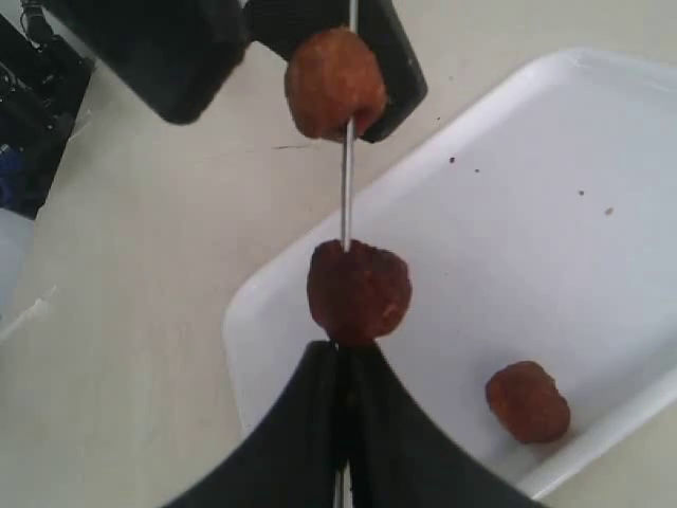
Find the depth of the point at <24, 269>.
That's 62.3 centimetres.
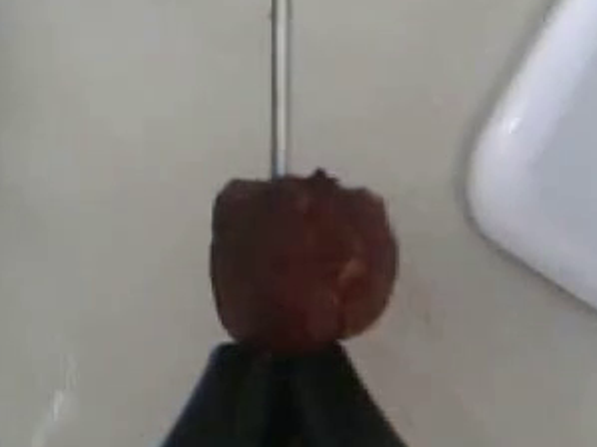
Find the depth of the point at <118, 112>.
That's 64.3 centimetres.
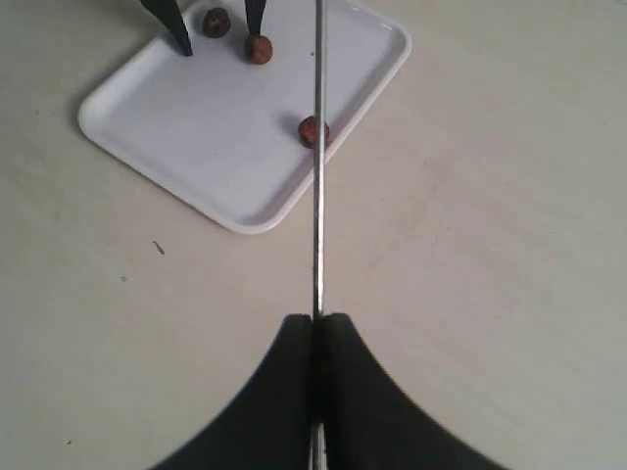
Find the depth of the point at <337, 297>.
That's 35.5 centimetres.
